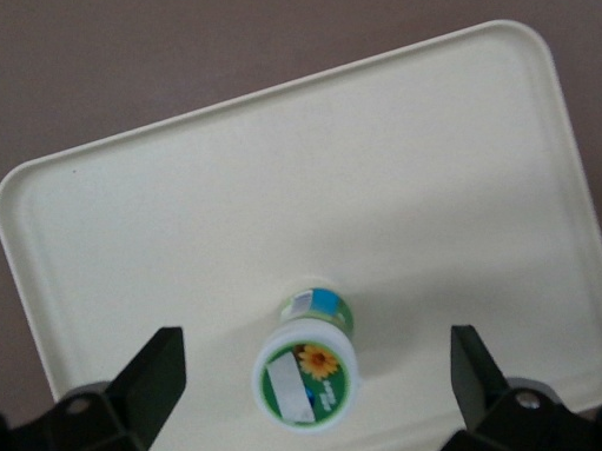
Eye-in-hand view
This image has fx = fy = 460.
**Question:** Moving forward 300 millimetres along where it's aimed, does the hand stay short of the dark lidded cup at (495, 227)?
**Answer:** This photo doesn't show any dark lidded cup.

